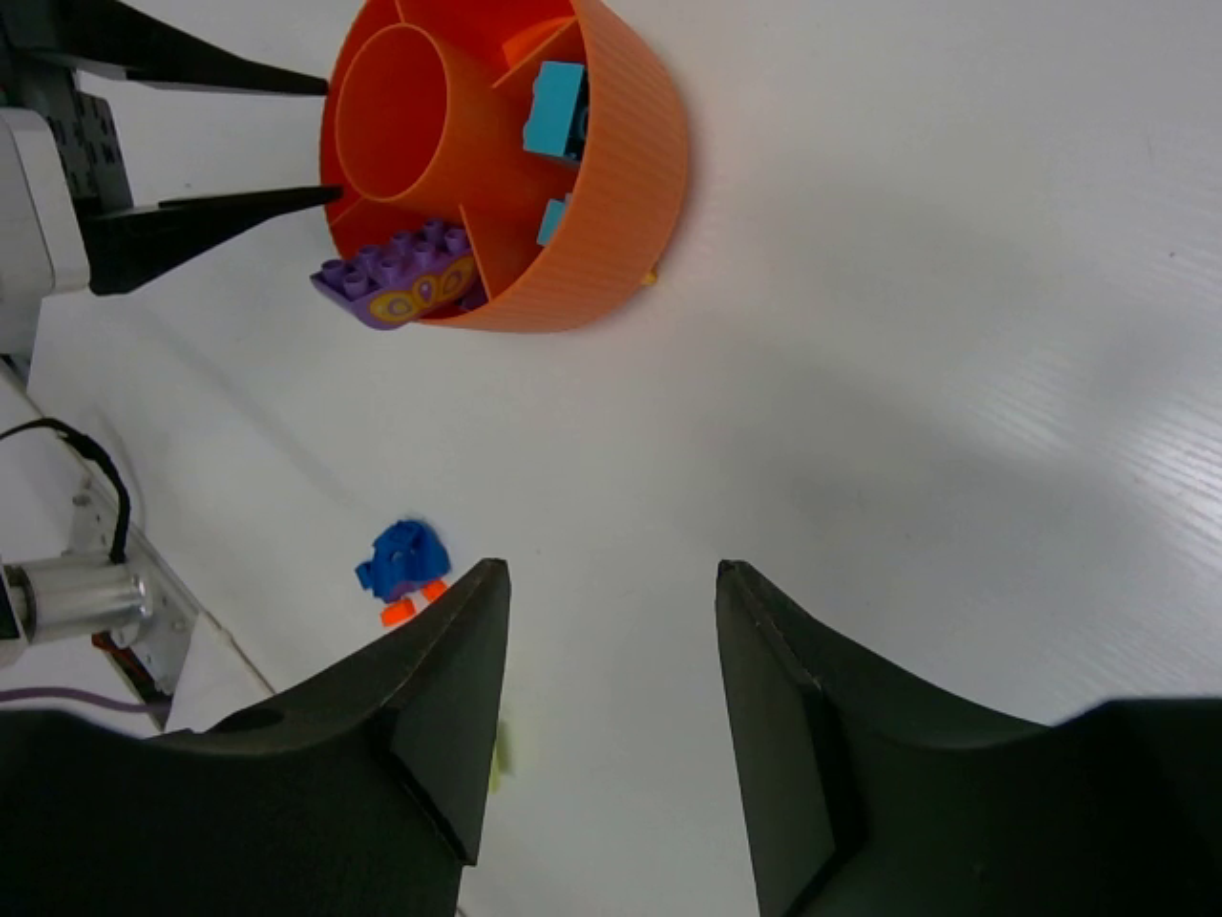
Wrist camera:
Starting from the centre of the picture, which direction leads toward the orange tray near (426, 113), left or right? left
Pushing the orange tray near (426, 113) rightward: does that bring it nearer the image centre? yes
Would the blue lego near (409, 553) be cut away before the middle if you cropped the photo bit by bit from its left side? yes
